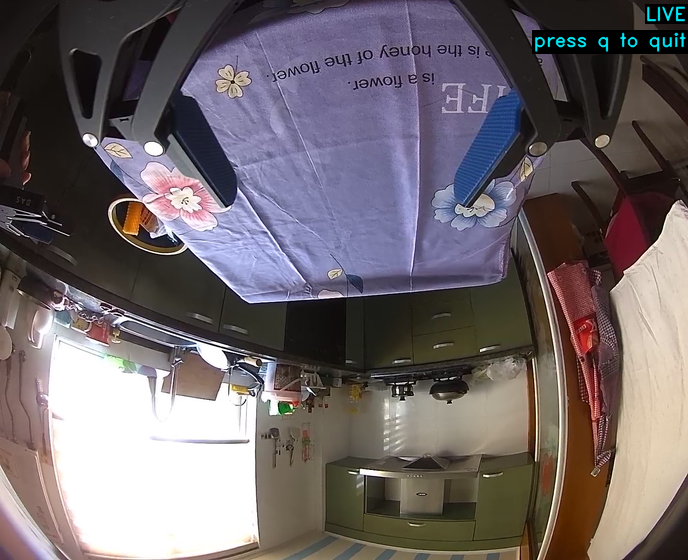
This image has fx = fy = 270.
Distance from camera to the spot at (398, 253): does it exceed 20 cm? yes
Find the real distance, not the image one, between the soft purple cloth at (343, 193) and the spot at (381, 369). 174.5 cm
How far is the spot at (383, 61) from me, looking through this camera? 18.3 cm
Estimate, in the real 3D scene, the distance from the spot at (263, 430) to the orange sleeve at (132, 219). 172.9 cm
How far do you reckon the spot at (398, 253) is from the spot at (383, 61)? 35.4 cm
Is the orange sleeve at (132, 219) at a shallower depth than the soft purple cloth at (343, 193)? no
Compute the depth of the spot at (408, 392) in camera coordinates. 195.6 cm
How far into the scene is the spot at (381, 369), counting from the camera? 187.9 cm
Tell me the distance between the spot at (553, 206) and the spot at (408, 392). 170.7 cm
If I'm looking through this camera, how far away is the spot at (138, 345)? 104.7 cm
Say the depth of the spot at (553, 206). 113.3 cm
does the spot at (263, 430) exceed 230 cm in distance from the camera no
